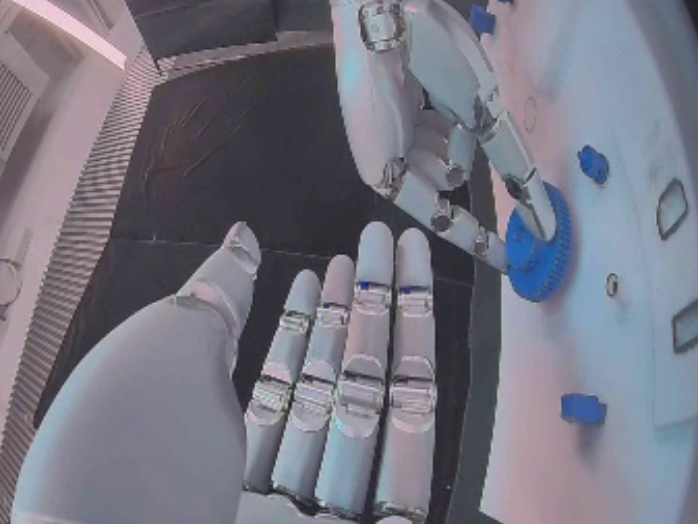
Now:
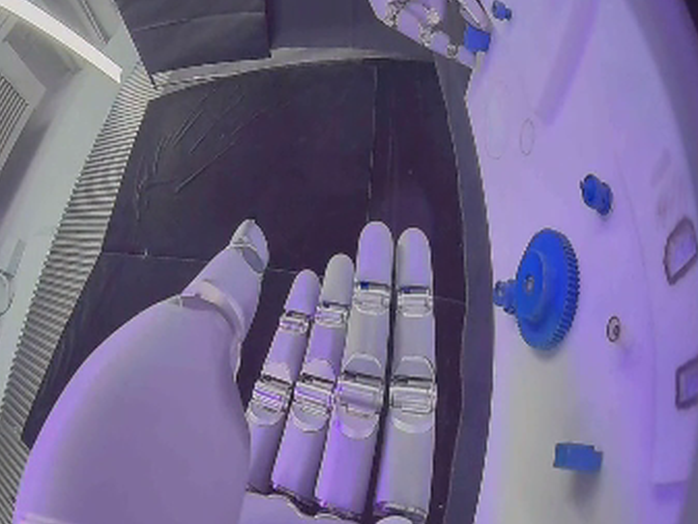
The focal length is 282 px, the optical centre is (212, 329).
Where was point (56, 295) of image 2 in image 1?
[65, 282]
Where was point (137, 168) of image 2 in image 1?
[144, 154]
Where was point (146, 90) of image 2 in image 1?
[151, 75]
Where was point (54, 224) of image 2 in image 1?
[61, 212]
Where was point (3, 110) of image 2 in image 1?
[7, 101]
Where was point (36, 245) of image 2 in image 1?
[43, 234]
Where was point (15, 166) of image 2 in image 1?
[21, 156]
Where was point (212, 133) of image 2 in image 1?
[218, 118]
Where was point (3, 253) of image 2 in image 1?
[10, 243]
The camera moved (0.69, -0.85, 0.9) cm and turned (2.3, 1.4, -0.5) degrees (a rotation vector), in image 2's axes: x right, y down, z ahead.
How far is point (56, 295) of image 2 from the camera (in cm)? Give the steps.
In image 1: (65, 282)
Lens distortion: too large to triangulate
Depth by eye ≈ 133.1 cm
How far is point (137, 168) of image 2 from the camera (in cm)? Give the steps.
In image 1: (144, 154)
Lens distortion: too large to triangulate
Depth by eye ≈ 124.5 cm
